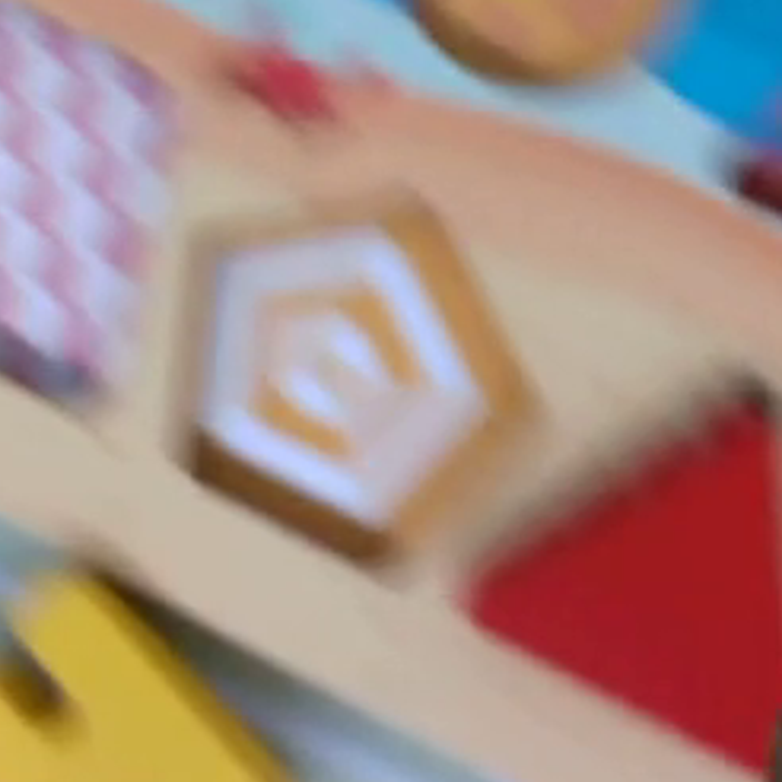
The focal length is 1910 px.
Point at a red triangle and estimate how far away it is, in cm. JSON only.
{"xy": [646, 592], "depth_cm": 19.4}
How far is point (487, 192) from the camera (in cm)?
19.7
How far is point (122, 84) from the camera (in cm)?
20.0
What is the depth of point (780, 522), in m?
0.193
